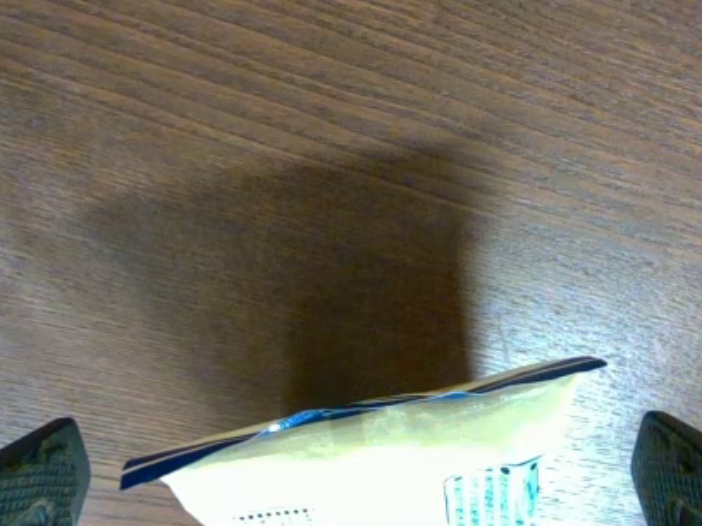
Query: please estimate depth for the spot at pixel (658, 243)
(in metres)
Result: 0.198 metres
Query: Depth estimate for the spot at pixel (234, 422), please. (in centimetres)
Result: 22.4 centimetres
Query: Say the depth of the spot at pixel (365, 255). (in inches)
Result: 7.7 inches
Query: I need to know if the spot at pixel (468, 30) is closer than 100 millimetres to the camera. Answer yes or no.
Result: no
